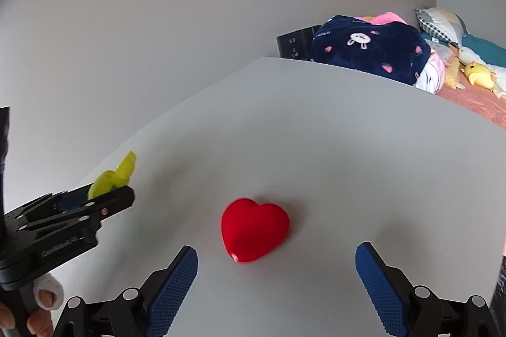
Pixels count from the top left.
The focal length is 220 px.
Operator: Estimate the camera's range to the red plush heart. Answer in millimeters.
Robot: about 141 mm
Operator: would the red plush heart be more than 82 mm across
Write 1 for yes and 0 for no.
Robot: 0
